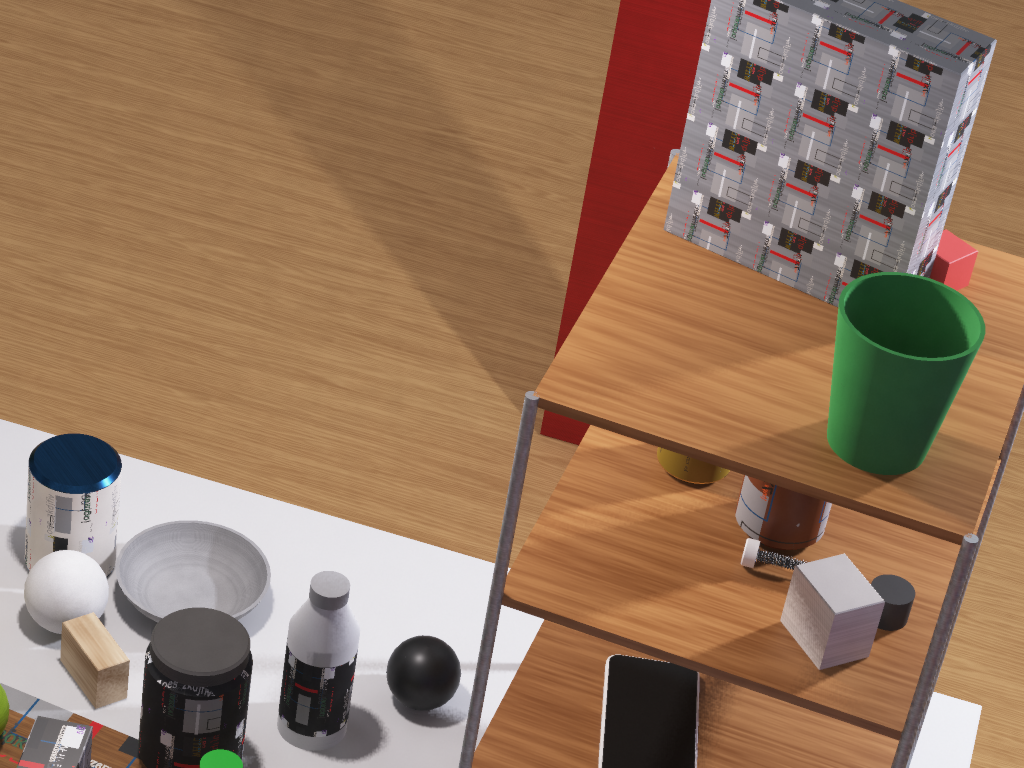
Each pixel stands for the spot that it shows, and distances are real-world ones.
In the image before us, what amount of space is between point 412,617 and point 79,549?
0.914 ft

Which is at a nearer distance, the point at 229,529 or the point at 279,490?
the point at 229,529

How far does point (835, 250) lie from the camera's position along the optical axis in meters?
1.779

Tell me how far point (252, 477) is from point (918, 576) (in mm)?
1610

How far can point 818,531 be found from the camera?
184.9cm

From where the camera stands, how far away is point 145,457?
335.0cm

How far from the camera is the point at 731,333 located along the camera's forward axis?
1.760 meters

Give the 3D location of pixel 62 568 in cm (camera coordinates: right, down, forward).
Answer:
(-35.3, 14.5, 214.2)

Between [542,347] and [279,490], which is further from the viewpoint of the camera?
[542,347]

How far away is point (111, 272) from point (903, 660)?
2049mm

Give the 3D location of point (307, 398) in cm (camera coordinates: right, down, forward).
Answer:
(-26.2, 1.9, 348.7)

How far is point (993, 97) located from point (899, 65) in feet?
8.920

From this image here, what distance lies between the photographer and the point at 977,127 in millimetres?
4261

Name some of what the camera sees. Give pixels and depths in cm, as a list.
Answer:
- box (826, 138): 174.1 cm
- cup (890, 386): 161.3 cm

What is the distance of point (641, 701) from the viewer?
6.382 feet

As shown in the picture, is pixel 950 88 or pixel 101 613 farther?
pixel 101 613

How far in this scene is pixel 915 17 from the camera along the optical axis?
1.718 metres

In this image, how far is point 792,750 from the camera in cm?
193.9
